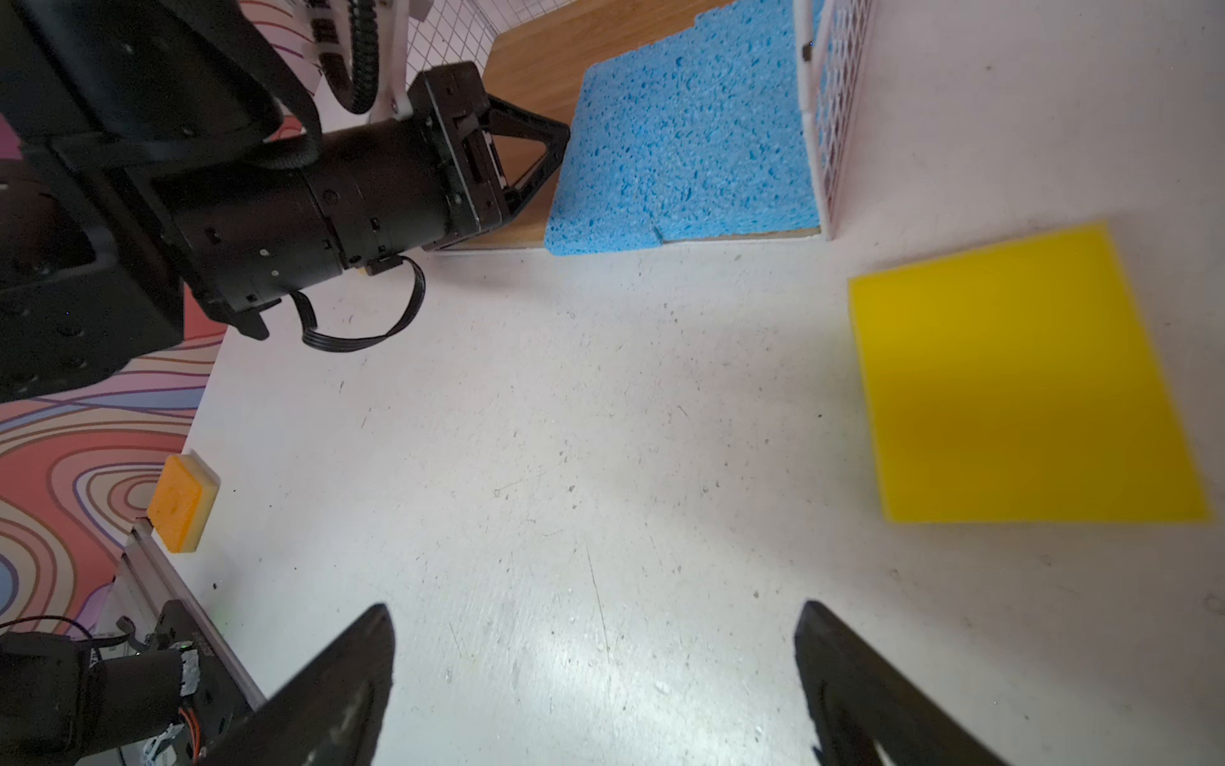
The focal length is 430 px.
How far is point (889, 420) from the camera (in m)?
0.149
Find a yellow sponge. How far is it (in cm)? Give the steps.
Position in the image: (1015, 378)
Opposite edges: (989, 246), (1048, 521)
Apparent size = sqrt((1048 - 989)^2 + (521 - 246)^2) = 281 px
Real size: about 8.4 cm
Depth = focal length * real size / apparent size = 430 * 8.4 / 281 = 12.9 cm
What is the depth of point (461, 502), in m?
0.280
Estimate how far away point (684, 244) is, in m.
0.241
